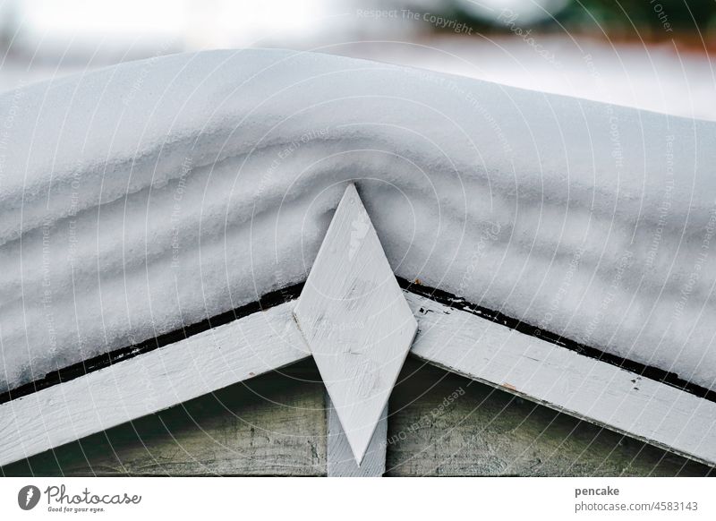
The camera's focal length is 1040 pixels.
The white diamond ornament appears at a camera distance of 44.5 in.
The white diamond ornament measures 5.0 in across.
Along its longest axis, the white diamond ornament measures 11.8 in.
